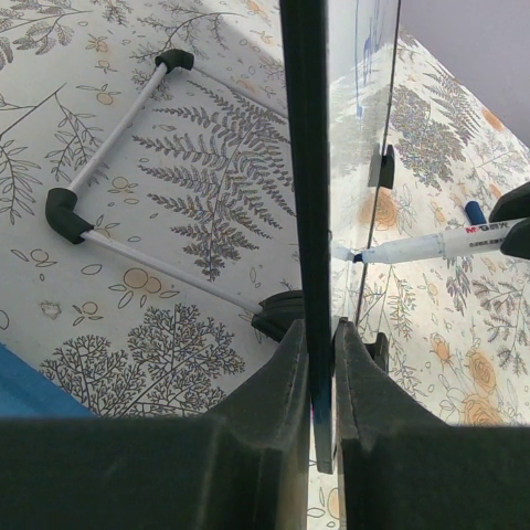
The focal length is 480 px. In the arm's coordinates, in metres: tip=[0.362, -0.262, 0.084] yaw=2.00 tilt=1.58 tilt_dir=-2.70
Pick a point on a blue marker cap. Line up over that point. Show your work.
Blue marker cap: at (474, 210)
Where the gripper would land: (223, 414)
Error right in the image ≈ 0.207 m
Error up in the image ≈ 0.246 m
Image right, in the arm's axes = (cos(yaw), sin(yaw)) = (cos(2.00), sin(2.00)) = (-0.416, 0.909)
Image up, in the arm's axes = (-sin(yaw), cos(yaw)) = (-0.909, -0.416)
Move = error right × image right + error up × image up = 0.207 × (-0.416, 0.909) + 0.246 × (-0.909, -0.416) = (-0.310, 0.086) m
Goal = tip + move = (0.362, -0.262) + (-0.310, 0.086) = (0.052, -0.176) m
Length of the move = √((-0.310)² + 0.086²) = 0.322 m
Lined up to begin with (within 0.02 m)? 0.322 ≥ 0.02, so no
